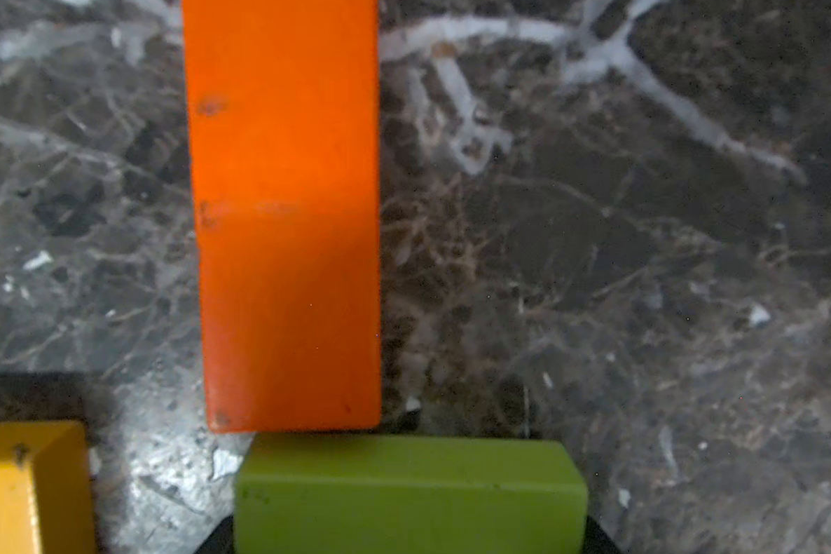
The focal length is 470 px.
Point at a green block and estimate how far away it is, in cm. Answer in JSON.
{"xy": [391, 535], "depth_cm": 8.2}
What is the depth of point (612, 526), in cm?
10.2
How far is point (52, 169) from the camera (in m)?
0.085
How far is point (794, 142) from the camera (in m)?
0.092
